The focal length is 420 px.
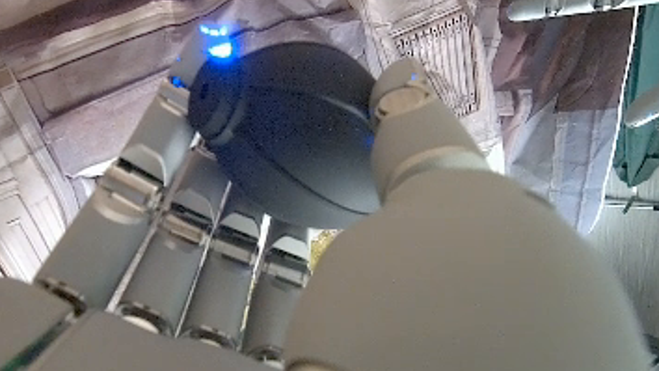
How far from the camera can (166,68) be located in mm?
568

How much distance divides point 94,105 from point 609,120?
3.412ft

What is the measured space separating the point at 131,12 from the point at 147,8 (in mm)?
24

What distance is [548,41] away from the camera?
3.505 feet

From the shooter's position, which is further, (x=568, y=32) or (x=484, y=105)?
(x=568, y=32)

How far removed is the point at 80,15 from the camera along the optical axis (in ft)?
1.671

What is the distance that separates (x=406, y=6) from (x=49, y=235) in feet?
2.273

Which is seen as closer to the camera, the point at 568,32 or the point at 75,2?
the point at 75,2

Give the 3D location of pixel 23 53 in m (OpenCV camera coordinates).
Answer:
(-0.372, -0.151, 0.463)

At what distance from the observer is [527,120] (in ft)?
3.472

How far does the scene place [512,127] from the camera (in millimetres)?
1032

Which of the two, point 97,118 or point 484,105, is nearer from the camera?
point 97,118

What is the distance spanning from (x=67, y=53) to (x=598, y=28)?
105.4cm

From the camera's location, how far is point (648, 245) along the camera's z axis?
6.731 ft

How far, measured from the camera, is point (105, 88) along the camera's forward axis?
1.683ft

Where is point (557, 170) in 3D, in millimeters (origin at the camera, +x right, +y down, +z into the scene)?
(500, -21, 1087)

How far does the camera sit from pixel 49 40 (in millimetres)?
482

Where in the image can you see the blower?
(282, 127)
